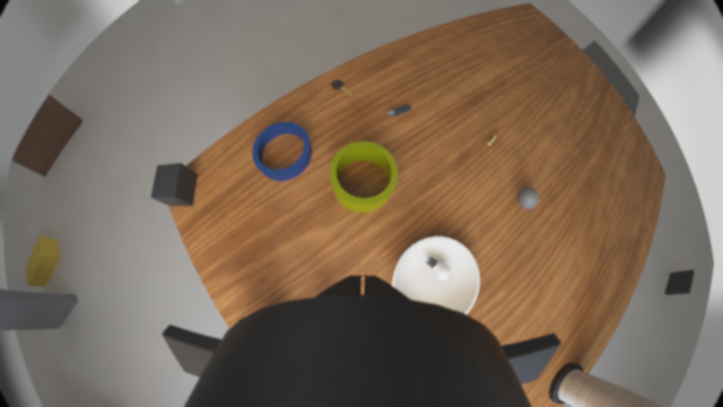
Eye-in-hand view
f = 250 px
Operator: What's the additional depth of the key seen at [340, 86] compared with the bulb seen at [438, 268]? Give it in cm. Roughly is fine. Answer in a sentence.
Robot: Along the viewing axis, the key seen at [340, 86] lies beyond the bulb seen at [438, 268] by 10 cm.
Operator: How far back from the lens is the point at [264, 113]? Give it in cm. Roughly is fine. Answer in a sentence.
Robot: The point at [264, 113] appears at a camera distance of 42 cm.
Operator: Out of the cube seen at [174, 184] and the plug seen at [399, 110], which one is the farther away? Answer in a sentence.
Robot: Ranking the cube seen at [174, 184] and the plug seen at [399, 110] by depth, the farther comes out as the plug.
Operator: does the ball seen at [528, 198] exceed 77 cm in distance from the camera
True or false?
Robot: false
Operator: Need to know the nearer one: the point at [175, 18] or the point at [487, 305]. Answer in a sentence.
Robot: Depth-wise, of the point at [175, 18] and the point at [487, 305], the nearer is the point at [487, 305].
